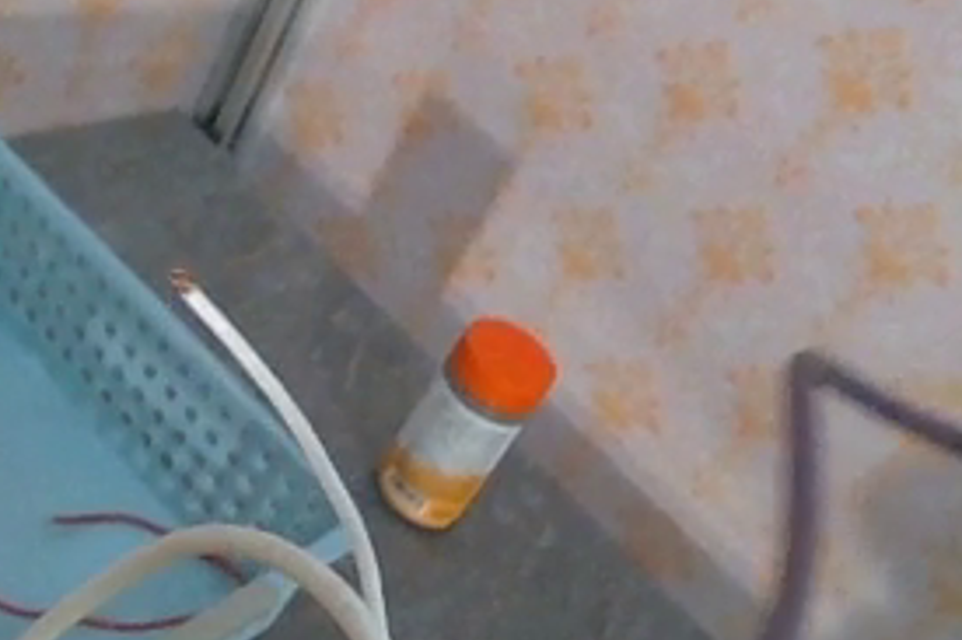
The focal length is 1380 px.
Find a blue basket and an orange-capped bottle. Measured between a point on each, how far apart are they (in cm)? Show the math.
Blue basket: at (57, 393), depth ≈ 67.3 cm
Orange-capped bottle: at (494, 382), depth ≈ 67.3 cm
Difference across the image ≈ 21.4 cm
Depth difference = 67.3 - 67.3 = 0.0 cm
Total distance = sqrt(difference across the image^2 + depth difference^2) = sqrt(21.4^2 + 0.0^2) = 21.4 cm
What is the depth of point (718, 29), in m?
0.756
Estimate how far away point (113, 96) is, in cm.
88.6
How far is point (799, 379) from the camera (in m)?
0.770
